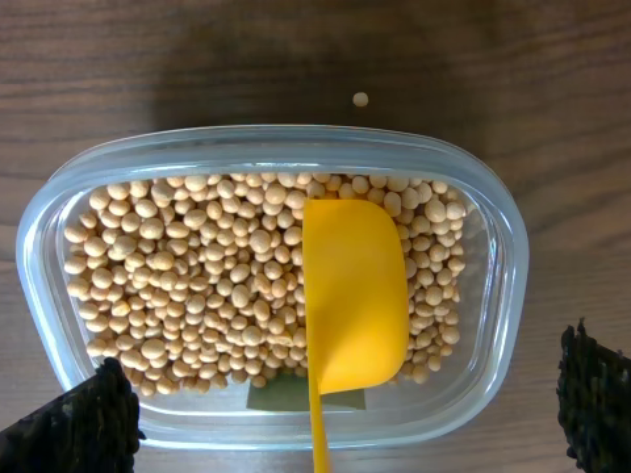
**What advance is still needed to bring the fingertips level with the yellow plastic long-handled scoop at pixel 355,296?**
41 mm

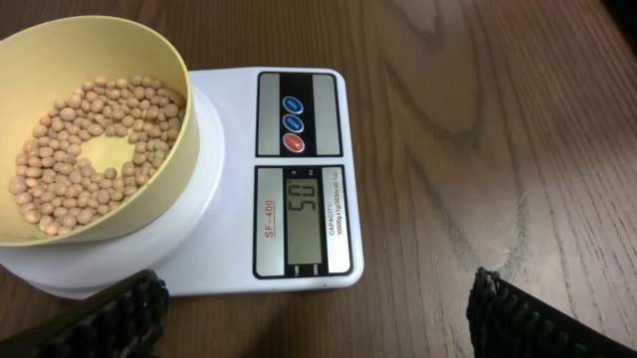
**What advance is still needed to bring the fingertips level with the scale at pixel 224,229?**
82 mm

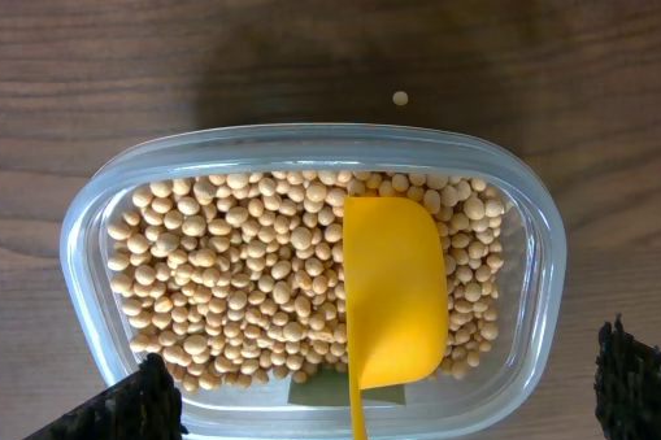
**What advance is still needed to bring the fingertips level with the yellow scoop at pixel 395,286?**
42 mm

